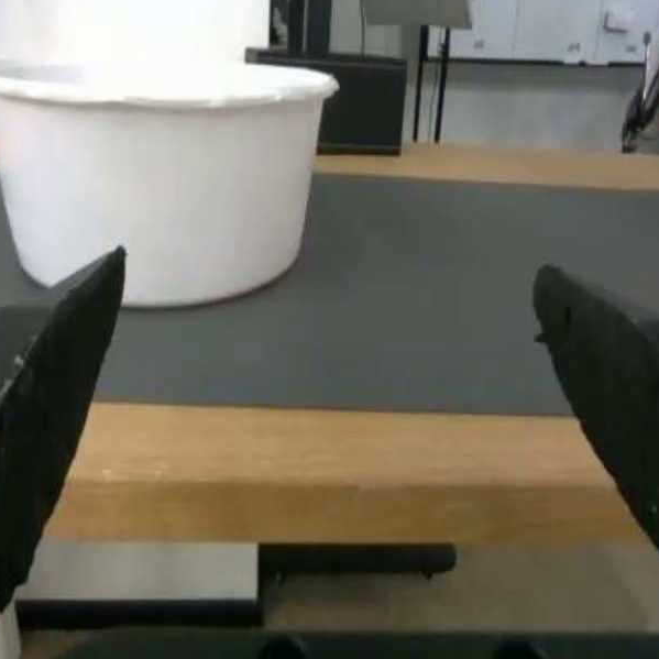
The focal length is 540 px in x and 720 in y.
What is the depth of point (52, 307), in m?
0.103
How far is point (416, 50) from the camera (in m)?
2.783
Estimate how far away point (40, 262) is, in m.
0.312
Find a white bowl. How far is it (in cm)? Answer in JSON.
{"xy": [183, 166], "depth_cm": 27.9}
